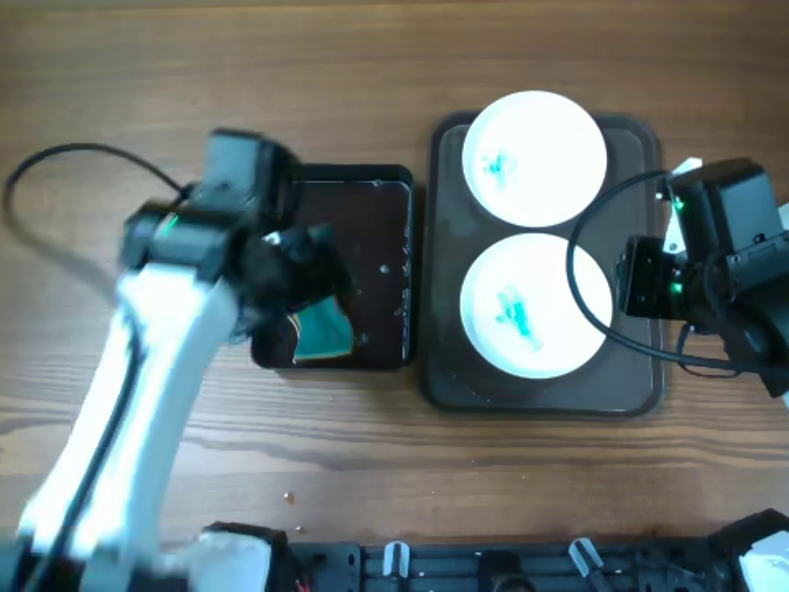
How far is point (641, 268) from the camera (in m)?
0.619
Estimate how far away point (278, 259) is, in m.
0.608
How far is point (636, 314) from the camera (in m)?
0.625
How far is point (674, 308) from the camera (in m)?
0.603
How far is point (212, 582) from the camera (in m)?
0.569
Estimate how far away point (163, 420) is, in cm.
44.0
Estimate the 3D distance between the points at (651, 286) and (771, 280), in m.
0.128
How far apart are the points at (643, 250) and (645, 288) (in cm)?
3.2
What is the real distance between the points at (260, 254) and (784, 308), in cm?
34.3
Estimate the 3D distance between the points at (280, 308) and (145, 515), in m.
0.257
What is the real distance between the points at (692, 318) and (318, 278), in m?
0.317
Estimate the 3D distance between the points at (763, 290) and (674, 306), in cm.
13.0
